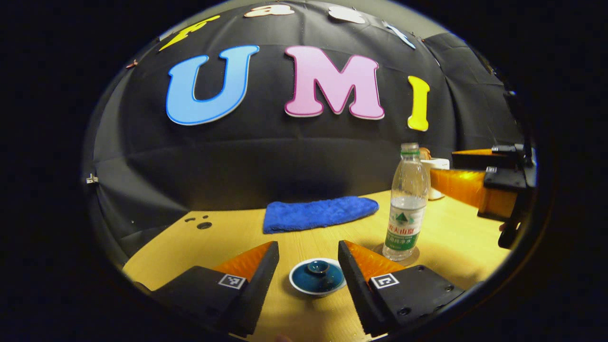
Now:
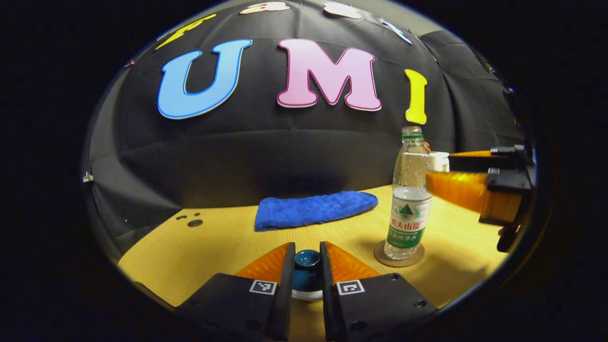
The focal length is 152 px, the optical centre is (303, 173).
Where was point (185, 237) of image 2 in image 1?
[195, 239]
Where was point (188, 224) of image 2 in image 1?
[197, 226]
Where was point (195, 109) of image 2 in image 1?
[205, 116]
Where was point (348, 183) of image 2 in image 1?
[351, 188]
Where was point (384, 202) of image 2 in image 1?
[384, 207]
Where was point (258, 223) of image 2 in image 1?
[266, 226]
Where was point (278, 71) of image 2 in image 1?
[285, 80]
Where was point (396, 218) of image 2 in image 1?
[393, 224]
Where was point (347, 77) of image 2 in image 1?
[352, 86]
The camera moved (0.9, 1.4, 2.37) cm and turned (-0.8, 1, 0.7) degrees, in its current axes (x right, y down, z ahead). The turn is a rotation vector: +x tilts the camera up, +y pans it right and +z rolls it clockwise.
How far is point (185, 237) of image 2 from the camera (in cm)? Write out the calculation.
Match in image 1: (195, 239)
Lens distortion: too large to triangulate
Depth by eye ≈ 25.5 cm
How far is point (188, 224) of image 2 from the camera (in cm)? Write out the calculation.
Match in image 1: (197, 226)
Lens distortion: too large to triangulate
Depth by eye ≈ 32.6 cm
